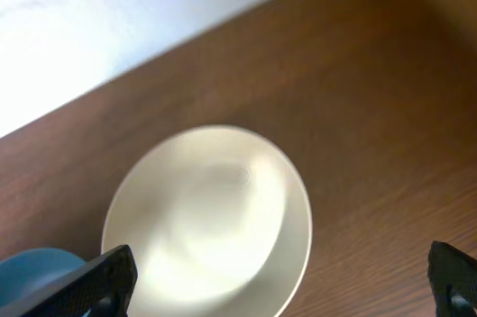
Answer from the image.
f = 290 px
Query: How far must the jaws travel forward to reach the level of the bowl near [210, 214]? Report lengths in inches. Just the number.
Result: 7
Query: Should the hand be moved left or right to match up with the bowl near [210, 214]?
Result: left
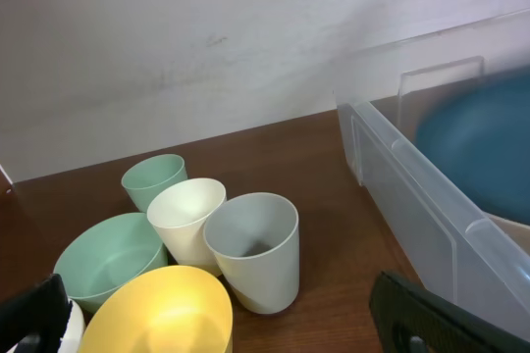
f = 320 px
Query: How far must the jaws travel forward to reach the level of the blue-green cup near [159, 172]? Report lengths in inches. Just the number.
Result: 12
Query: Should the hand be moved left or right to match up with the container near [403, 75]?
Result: right
